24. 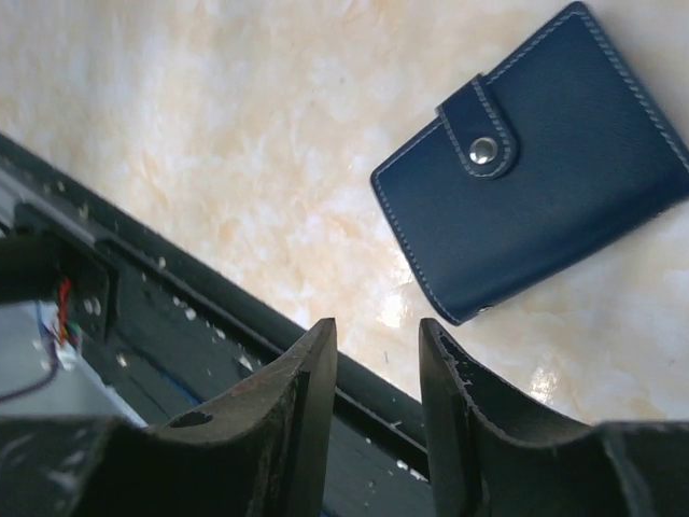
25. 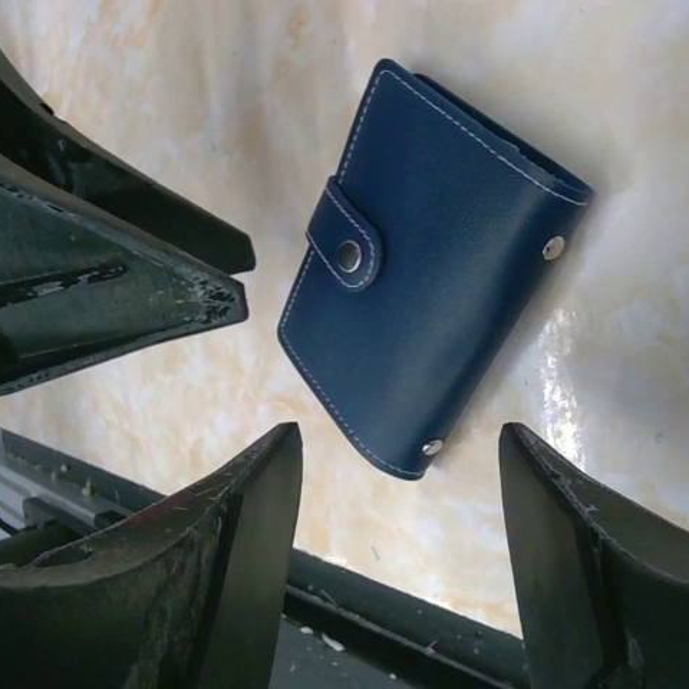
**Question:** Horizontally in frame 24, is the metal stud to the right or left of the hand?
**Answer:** right

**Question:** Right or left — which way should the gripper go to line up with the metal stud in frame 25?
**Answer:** right

